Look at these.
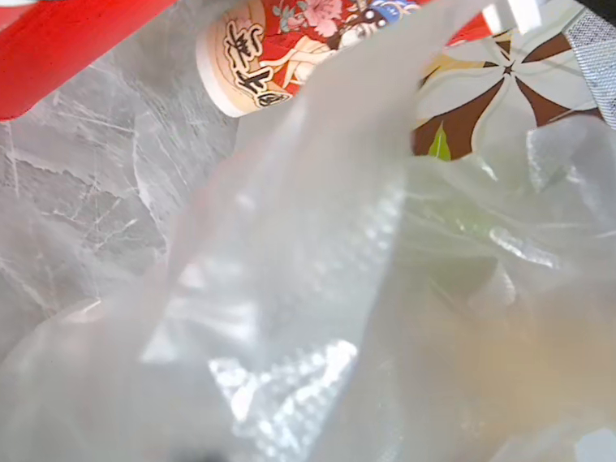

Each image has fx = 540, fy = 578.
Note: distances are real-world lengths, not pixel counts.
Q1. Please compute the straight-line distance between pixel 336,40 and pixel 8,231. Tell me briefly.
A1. Approximately 20 cm.

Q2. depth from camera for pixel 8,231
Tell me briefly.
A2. 25 cm, roughly.

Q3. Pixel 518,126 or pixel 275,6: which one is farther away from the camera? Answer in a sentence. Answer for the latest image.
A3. Pixel 518,126 is more distant.

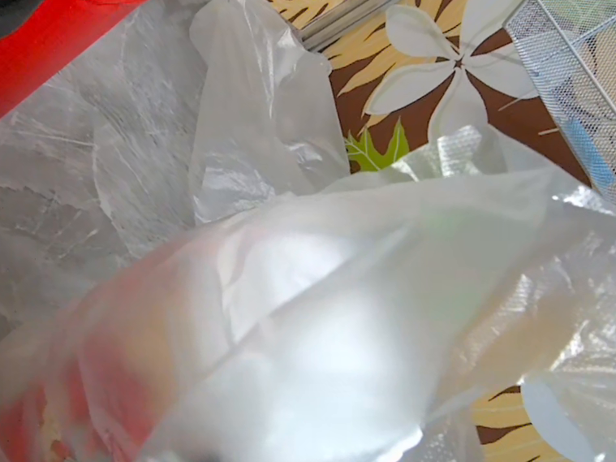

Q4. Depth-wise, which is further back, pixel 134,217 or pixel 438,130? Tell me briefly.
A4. Pixel 438,130, by depth.

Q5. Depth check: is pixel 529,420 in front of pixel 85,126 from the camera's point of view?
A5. No.

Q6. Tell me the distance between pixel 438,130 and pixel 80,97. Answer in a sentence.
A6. My estimate is 56 cm.

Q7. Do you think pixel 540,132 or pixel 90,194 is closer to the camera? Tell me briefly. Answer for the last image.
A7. Pixel 90,194, it seems.

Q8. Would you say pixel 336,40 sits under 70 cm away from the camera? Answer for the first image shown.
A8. Yes.

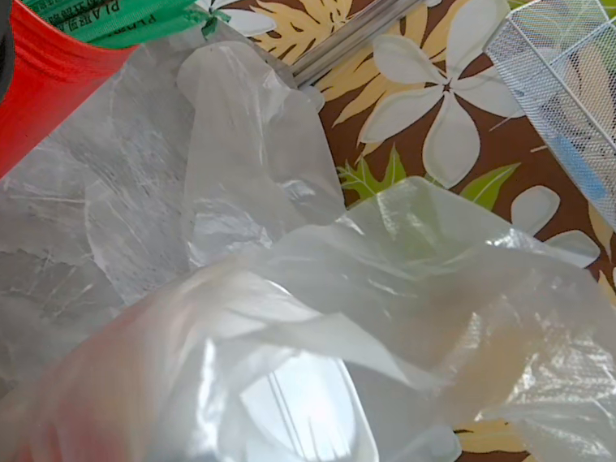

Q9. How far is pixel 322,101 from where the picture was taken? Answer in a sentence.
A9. It's about 93 cm away.

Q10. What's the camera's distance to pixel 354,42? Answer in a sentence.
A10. I'd say 89 cm.

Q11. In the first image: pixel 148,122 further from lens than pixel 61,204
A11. Yes.

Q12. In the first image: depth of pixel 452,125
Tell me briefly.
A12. Close to 81 cm.

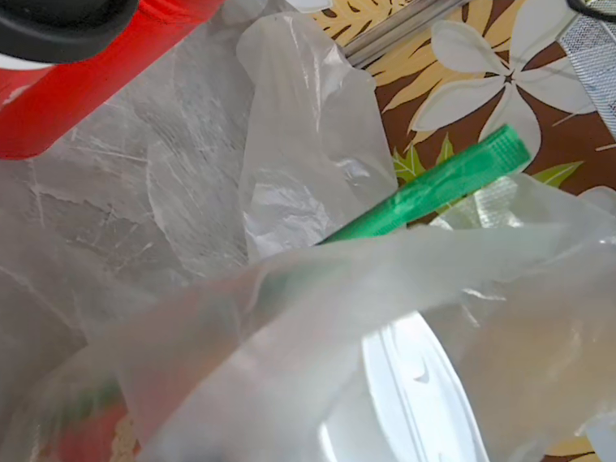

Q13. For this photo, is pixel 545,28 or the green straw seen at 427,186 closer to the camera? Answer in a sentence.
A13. I'd say the green straw seen at 427,186.

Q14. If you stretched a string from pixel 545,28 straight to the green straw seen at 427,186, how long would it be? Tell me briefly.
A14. Close to 71 cm.

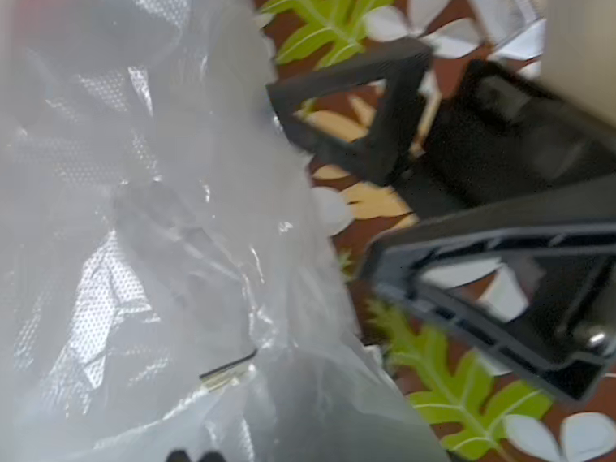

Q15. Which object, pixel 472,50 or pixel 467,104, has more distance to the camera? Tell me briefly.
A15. Pixel 472,50.

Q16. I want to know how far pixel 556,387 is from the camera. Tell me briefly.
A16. Estimated at 18 cm.

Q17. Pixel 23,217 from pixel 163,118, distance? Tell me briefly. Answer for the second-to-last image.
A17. About 17 cm, straight-line.

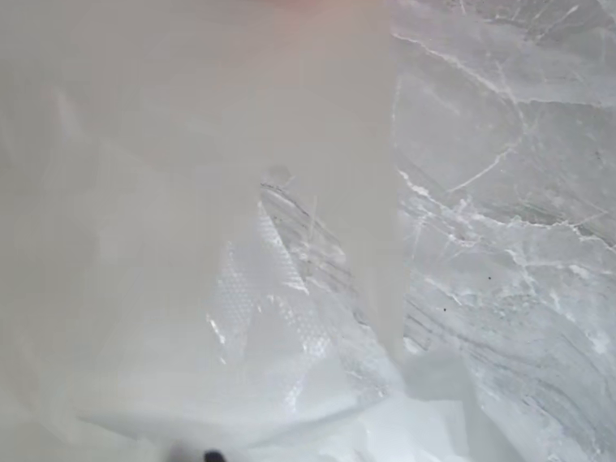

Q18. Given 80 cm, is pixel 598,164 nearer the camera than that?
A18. Yes.

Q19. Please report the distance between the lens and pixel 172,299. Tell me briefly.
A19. 32 cm.

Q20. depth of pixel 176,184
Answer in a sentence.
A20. Its depth is about 32 cm.

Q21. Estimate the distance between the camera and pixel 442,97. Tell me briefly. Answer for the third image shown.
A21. About 82 cm.

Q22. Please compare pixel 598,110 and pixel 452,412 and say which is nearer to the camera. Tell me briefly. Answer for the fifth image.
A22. pixel 598,110

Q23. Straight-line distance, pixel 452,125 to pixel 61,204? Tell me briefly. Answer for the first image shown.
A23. Looks like 64 cm.

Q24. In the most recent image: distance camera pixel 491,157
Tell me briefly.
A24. 39 cm, roughly.

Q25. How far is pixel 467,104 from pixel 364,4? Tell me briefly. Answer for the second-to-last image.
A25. 55 cm or so.

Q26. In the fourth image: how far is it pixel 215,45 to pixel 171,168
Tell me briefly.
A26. Just about 18 cm.

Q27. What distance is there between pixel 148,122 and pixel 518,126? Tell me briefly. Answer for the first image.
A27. Roughly 55 cm.

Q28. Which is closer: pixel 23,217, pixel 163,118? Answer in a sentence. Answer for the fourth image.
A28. That's pixel 23,217.

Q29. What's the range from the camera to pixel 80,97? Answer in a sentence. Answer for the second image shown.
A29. The camera is 37 cm from pixel 80,97.

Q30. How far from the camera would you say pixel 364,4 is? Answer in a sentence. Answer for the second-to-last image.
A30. I'd say 75 cm.

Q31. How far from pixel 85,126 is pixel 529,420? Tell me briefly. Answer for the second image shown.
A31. Best guess: 59 cm.

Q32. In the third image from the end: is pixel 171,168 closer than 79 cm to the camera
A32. Yes.

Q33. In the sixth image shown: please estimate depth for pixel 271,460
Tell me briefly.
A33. Roughly 33 cm.

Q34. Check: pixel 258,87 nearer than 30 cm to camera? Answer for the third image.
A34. No.

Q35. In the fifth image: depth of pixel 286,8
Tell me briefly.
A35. 80 cm.

